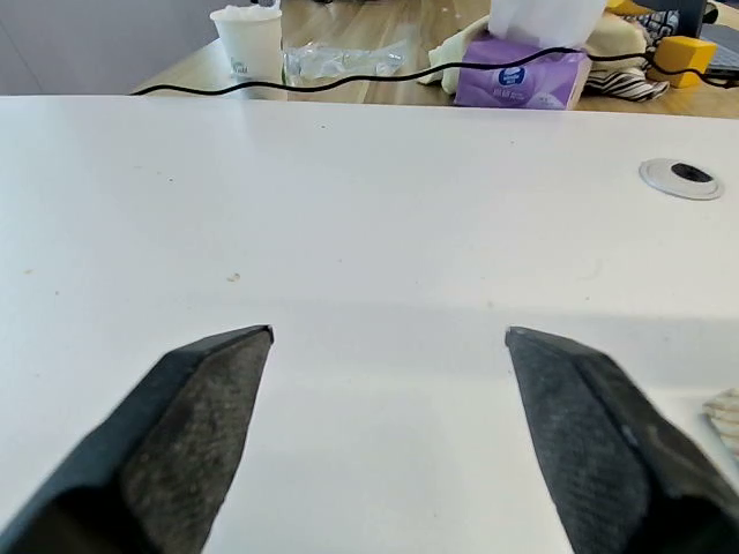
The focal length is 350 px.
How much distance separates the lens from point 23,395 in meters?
0.17

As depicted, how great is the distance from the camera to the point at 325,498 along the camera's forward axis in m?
0.14

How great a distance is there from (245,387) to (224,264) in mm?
164

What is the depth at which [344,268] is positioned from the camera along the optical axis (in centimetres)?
22.2

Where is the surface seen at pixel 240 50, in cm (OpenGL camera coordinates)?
(-16.0, 29.1, -40.3)

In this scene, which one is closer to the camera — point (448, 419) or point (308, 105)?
point (448, 419)

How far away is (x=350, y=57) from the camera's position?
0.54m

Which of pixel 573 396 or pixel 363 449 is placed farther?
pixel 363 449

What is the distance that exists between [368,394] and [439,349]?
4.4 cm

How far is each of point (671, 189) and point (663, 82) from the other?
0.28 m

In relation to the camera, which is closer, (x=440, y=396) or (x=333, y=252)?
(x=440, y=396)

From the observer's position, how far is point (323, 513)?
0.431 ft

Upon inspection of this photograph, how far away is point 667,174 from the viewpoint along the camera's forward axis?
287 mm

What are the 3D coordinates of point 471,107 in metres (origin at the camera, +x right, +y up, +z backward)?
(0.099, 0.211, -0.379)

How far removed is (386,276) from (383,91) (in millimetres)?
340

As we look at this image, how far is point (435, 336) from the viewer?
0.19m

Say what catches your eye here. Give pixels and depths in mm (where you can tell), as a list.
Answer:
- white paper cup (248,39): 393 mm
- small round grey cable cover (681,176)
- thin black cable (348,79)
- purple tissue box (520,75): 368 mm

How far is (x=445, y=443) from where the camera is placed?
14.9 centimetres
